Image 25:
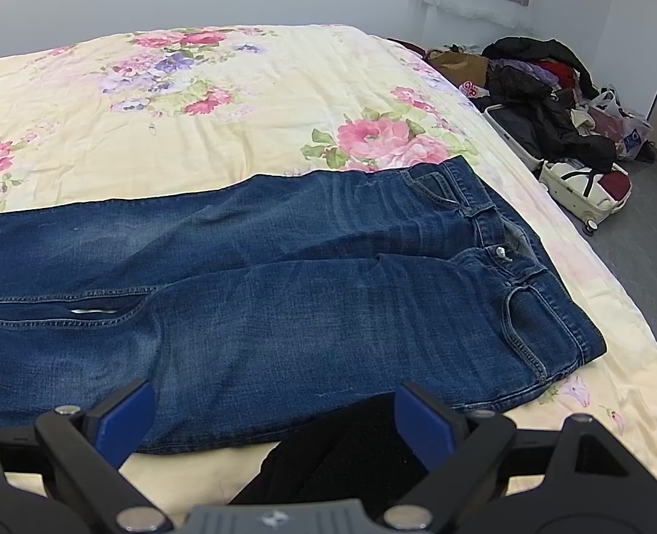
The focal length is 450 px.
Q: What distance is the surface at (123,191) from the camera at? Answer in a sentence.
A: The distance between the lens and the surface at (123,191) is 0.62 m.
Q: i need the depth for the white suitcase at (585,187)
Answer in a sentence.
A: Looking through the camera, the white suitcase at (585,187) is about 1.76 m away.
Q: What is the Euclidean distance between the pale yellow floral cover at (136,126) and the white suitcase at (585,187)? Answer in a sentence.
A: Measured point to point, the pale yellow floral cover at (136,126) and the white suitcase at (585,187) are 1.80 m apart.
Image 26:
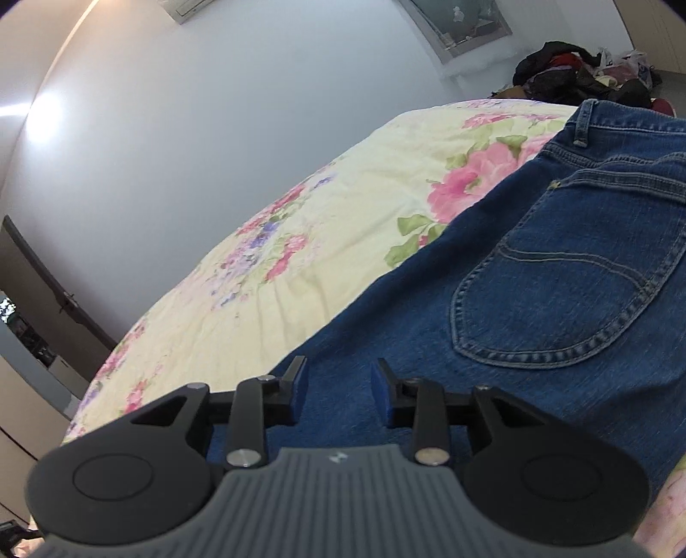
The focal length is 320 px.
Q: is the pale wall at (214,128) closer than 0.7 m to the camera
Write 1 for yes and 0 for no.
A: 0
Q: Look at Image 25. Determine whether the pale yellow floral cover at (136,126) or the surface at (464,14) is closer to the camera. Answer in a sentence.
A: Depth-wise, of the pale yellow floral cover at (136,126) and the surface at (464,14), the nearer is the pale yellow floral cover at (136,126).
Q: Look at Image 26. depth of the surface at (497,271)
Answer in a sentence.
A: Measured from the camera, the surface at (497,271) is 0.22 m away.
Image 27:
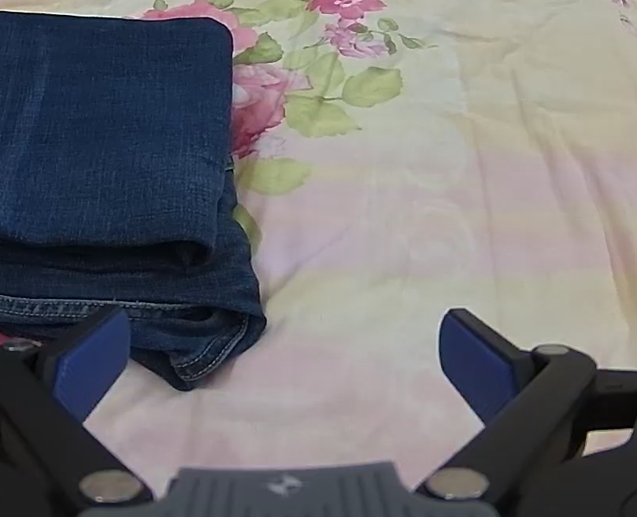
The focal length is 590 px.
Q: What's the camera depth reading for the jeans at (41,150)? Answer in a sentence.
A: The jeans at (41,150) is at a depth of 0.31 m.
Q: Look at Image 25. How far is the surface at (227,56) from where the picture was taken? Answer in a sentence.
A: From the lens, the surface at (227,56) is about 1.03 m away.
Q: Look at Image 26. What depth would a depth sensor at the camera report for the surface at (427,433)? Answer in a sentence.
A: The surface at (427,433) sits 0.07 m from the camera.
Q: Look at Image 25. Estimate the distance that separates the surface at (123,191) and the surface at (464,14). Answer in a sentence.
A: The segment joining the surface at (123,191) and the surface at (464,14) has a length of 2.65 m.
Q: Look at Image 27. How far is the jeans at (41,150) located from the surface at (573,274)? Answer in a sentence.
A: Measured in 3D, the distance from the jeans at (41,150) to the surface at (573,274) is 0.32 m.
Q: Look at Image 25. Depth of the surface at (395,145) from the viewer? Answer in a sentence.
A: The range from the camera to the surface at (395,145) is 0.79 m.
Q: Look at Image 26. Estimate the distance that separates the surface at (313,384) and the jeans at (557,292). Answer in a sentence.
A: From the surface at (313,384) to the jeans at (557,292) it is 0.19 m.
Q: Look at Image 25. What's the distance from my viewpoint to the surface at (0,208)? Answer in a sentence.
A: The depth of the surface at (0,208) is 0.56 m.
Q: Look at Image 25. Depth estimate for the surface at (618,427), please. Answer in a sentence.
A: From the lens, the surface at (618,427) is about 0.42 m away.
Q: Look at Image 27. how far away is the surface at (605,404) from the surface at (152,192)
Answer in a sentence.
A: The real-world distance between the surface at (152,192) and the surface at (605,404) is approximately 0.25 m.
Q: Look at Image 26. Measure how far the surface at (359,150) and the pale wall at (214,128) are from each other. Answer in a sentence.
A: Measured in 3D, the distance from the surface at (359,150) to the pale wall at (214,128) is 1.45 m.
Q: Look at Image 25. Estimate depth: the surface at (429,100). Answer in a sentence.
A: The surface at (429,100) appears at a camera distance of 0.94 m.
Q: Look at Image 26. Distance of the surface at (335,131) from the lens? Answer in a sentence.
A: The camera is separated from the surface at (335,131) by 1.93 m.
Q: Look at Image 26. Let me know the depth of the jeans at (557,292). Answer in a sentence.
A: From the lens, the jeans at (557,292) is about 0.17 m away.
